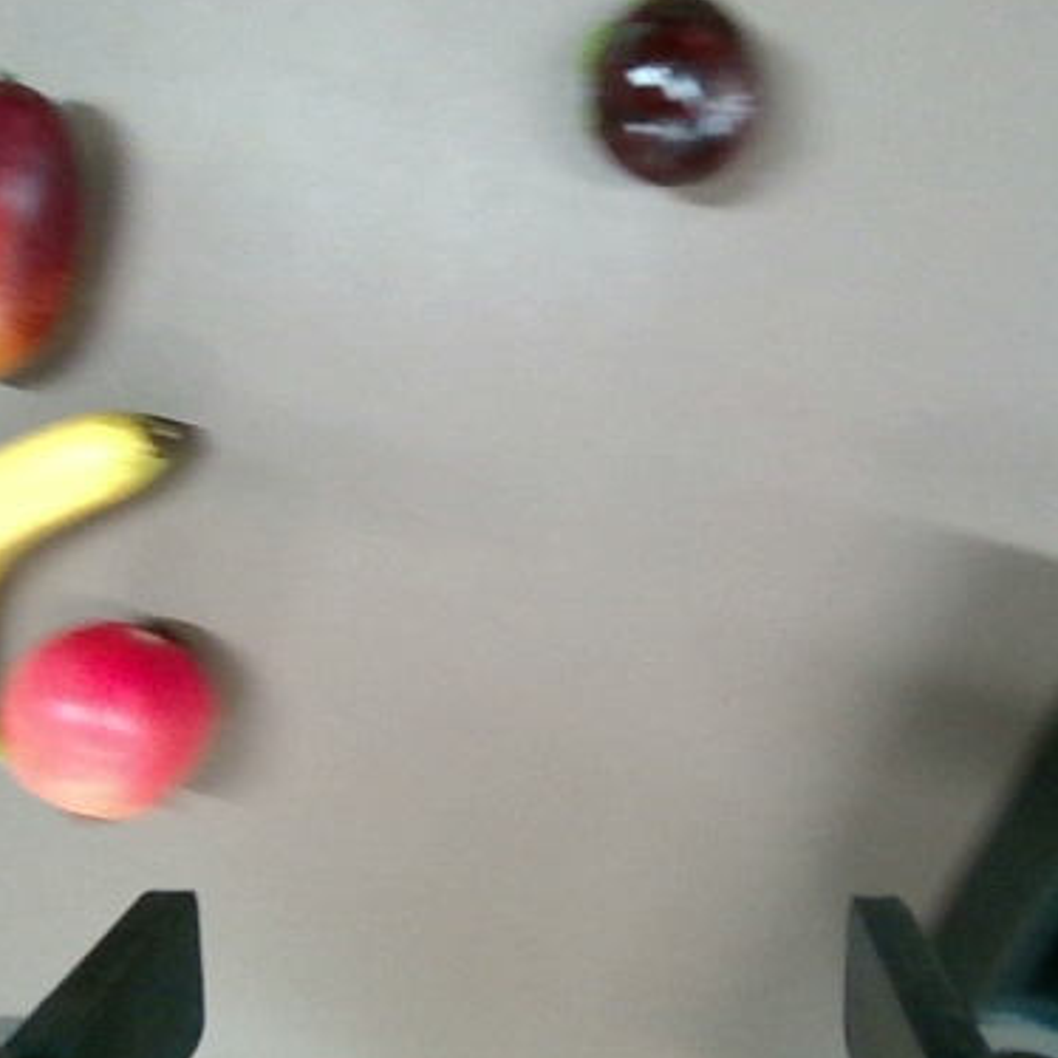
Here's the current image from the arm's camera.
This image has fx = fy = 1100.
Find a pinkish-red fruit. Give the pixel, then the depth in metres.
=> (108, 719), 0.42 metres
